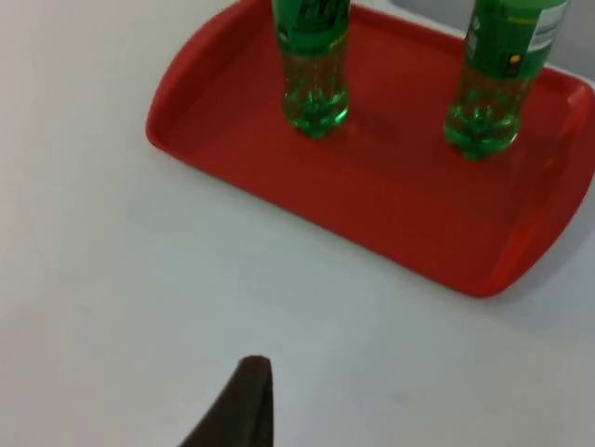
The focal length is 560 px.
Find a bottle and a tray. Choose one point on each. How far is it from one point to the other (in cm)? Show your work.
Bottle: pixel (511, 34), depth ≈ 39.0 cm
Tray: pixel (383, 182), depth ≈ 49.6 cm
Gap in the image plane ≈ 11.3 cm
Depth gap = 49.6 - 39.0 = 10.6 cm
Distance = sqrt(gap in the image plane^2 + depth gap^2) = sqrt(11.3^2 + 10.6^2) = 15.5 cm
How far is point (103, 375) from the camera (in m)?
0.419
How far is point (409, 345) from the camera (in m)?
0.417
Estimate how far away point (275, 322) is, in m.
0.434
